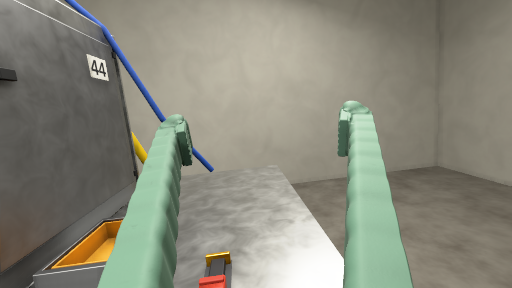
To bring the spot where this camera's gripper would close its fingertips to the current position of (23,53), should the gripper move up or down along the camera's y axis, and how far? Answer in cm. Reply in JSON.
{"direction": "up", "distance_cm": 15.4}

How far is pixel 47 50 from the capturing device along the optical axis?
1.661 feet

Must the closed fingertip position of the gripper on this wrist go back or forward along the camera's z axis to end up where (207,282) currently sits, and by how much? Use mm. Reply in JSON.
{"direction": "forward", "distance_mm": 106}

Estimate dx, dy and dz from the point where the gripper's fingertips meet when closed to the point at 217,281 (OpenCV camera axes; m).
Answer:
(-0.062, 0.212, 0.107)

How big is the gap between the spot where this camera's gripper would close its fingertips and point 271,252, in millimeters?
313

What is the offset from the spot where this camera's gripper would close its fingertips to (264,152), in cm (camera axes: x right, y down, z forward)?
(11.1, 13.4, 307.3)

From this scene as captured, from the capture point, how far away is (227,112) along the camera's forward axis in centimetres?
318.9

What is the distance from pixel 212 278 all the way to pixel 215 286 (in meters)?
0.012

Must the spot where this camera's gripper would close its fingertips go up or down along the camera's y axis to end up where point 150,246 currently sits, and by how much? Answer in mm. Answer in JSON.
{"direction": "down", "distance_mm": 53}

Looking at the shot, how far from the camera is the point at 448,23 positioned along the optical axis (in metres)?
3.106

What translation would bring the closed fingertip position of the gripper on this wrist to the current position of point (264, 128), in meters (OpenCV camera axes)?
(0.110, -0.196, 3.025)

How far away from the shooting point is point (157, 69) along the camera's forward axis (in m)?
3.044

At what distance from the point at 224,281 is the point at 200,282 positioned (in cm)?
3.4

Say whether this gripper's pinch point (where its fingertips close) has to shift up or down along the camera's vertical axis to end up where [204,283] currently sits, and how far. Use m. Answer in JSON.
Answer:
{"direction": "down", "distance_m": 0.214}

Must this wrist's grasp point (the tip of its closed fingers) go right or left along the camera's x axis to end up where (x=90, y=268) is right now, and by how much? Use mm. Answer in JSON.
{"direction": "left", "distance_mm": 265}

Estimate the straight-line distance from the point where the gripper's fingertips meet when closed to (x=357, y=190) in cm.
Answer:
13.9

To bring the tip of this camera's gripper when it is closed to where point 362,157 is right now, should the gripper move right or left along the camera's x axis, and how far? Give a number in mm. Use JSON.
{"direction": "right", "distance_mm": 53}

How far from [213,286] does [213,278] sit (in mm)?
10

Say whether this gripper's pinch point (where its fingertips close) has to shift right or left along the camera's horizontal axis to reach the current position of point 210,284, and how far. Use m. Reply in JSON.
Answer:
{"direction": "left", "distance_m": 0.072}

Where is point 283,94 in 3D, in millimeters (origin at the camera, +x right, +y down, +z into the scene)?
(371, -668, 3212)
